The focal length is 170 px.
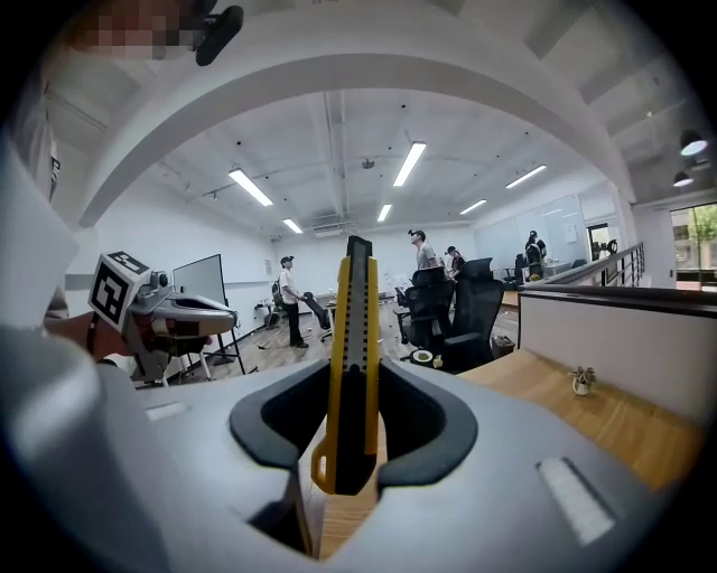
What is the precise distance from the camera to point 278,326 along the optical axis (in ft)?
17.204

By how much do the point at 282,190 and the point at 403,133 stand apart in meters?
2.956

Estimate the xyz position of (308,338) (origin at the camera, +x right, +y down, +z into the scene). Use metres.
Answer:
(-1.114, 1.256, 3.698)

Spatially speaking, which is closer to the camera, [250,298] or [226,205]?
[226,205]

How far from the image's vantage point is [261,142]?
2.090 meters

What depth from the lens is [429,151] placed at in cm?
308.5

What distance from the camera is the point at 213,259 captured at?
188.5 centimetres

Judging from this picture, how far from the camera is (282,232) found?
595.2 centimetres

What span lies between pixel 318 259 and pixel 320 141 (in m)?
4.033

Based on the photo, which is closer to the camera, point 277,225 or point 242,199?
point 242,199

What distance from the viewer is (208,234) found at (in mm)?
3083

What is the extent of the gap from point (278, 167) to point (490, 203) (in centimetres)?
664.4

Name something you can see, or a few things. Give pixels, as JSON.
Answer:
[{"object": "knife", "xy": [350, 368]}]

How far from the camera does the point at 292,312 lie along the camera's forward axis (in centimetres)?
312.1

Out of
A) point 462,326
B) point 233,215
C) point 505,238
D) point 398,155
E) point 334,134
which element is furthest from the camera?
point 505,238

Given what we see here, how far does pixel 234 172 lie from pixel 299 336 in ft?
10.051

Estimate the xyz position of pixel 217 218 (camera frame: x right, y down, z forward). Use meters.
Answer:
(-3.467, -1.619, 3.368)

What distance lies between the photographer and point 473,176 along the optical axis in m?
4.010
